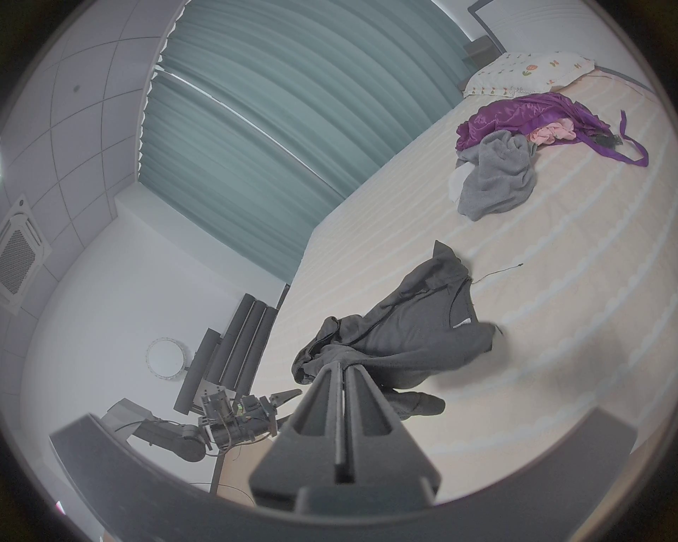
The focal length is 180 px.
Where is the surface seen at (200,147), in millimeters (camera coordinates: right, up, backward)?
(-1398, 1256, -1346)

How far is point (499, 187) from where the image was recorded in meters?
0.26

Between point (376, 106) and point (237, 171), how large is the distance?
1397 mm

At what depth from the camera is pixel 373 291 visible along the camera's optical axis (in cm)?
49.3

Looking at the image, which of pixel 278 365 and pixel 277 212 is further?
pixel 277 212

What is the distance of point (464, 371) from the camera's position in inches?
8.58

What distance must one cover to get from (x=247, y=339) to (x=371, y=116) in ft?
8.63

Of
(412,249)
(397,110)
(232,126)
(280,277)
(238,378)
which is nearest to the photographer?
(412,249)

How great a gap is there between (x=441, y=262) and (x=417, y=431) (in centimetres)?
28.1

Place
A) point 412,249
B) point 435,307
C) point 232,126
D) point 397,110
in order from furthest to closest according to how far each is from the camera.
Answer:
1. point 232,126
2. point 397,110
3. point 412,249
4. point 435,307

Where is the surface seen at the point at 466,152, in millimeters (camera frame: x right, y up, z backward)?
(333, 307, -361)

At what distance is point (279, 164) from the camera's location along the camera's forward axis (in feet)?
4.83

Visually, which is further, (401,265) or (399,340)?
(401,265)

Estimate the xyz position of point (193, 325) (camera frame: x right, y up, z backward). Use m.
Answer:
(-1.863, -0.694, -1.913)

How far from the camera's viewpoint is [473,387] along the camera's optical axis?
195mm

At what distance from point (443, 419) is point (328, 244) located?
37.27 inches

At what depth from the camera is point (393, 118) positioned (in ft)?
3.56

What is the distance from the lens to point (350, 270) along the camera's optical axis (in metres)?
0.65

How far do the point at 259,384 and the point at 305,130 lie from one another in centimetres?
173.5

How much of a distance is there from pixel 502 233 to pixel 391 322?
289mm

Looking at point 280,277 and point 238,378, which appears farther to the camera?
point 280,277

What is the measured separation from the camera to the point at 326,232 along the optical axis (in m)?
1.23

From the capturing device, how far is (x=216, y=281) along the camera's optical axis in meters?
2.21
